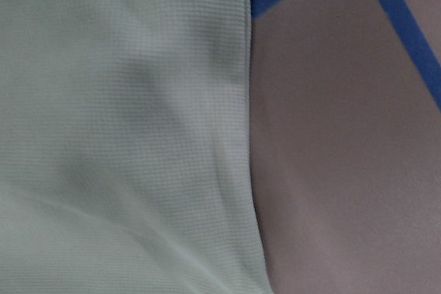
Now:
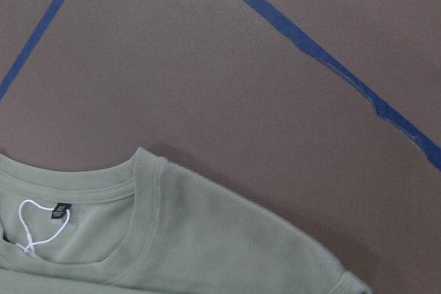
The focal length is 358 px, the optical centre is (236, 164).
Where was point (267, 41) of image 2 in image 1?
out of view
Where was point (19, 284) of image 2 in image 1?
out of view
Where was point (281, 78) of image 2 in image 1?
out of view
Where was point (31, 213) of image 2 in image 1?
out of view
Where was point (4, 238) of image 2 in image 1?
out of view
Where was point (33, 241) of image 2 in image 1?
out of view
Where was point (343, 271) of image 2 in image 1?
out of view
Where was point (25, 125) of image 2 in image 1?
out of view
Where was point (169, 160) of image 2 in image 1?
out of view
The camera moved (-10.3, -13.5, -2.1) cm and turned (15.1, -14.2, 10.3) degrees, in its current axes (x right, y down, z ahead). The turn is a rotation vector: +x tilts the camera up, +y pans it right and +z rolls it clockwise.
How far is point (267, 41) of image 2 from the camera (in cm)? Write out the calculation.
In image 1: out of view, so can't triangulate
Depth by eye ≈ 24.8 cm
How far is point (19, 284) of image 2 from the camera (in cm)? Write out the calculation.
In image 1: out of view, so can't triangulate
Depth by eye ≈ 32.0 cm
